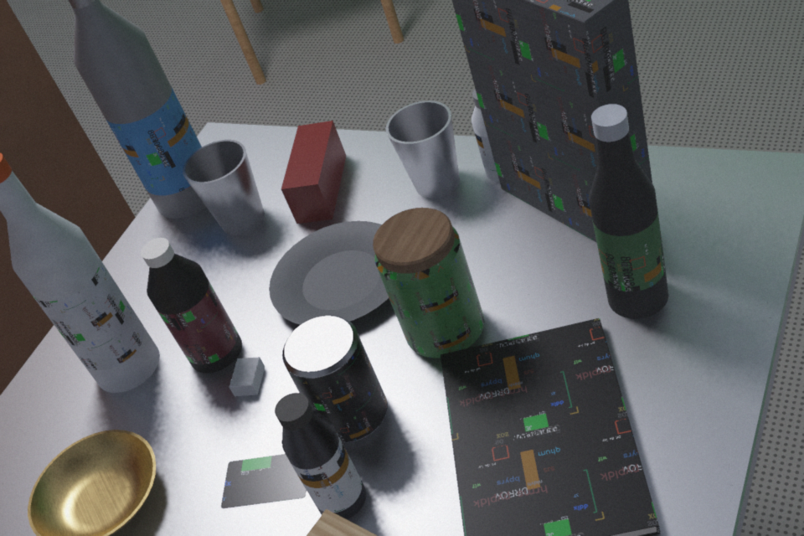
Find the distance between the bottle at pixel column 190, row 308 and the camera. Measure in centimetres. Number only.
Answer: 107.7
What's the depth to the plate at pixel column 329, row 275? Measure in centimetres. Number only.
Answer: 119.7
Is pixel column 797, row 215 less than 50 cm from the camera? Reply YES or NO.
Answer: NO.
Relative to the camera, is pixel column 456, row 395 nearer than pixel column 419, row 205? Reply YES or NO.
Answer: YES.
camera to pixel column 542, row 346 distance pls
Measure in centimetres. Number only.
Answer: 103.0
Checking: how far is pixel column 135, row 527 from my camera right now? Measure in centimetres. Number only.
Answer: 102.3
